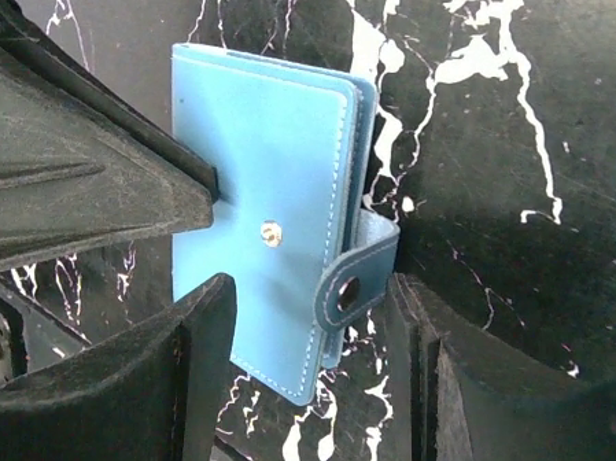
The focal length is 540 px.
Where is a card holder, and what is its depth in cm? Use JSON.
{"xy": [284, 128], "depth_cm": 15.4}
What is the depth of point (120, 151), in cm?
15.0
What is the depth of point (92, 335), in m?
0.29
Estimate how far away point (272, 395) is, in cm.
22.2
